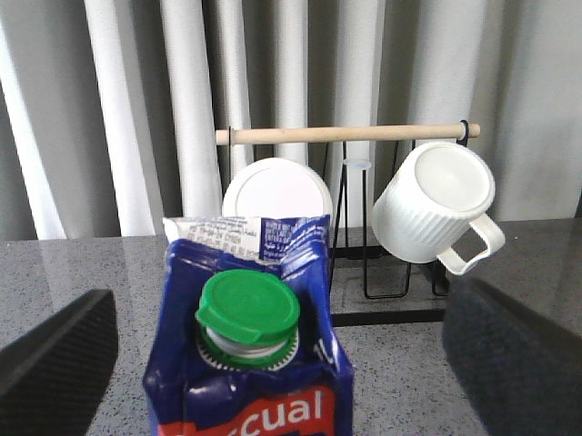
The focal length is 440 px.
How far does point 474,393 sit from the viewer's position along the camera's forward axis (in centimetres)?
8.6

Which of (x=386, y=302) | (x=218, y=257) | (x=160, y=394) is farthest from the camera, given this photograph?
(x=386, y=302)

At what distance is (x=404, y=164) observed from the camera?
0.370 m

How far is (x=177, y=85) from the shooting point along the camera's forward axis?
508mm

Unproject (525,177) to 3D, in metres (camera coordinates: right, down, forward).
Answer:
(0.321, -0.028, 0.617)

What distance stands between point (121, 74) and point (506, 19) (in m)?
0.466

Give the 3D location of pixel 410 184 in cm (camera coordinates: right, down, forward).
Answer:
(9.5, -1.1, 35.8)

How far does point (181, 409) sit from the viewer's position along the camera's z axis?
0.120 meters

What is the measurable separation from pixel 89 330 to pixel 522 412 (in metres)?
0.077

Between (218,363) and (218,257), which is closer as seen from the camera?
(218,363)

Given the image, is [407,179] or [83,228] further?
[83,228]

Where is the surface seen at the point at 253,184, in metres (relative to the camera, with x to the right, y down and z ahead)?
(-0.029, -0.010, 0.341)

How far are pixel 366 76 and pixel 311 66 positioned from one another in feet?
0.253

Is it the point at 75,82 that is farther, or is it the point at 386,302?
the point at 75,82

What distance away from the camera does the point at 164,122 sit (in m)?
0.556

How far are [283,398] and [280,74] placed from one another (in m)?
0.435

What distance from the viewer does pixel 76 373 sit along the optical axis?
0.263 ft

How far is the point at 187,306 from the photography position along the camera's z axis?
0.452 feet

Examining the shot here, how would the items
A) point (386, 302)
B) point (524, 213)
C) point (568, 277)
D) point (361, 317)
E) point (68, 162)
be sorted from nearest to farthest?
point (361, 317) → point (386, 302) → point (568, 277) → point (68, 162) → point (524, 213)

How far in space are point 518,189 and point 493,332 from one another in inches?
24.18

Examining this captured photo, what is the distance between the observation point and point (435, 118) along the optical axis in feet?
1.826

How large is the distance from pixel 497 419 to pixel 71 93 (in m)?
0.563

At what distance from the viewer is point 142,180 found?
21.74 inches
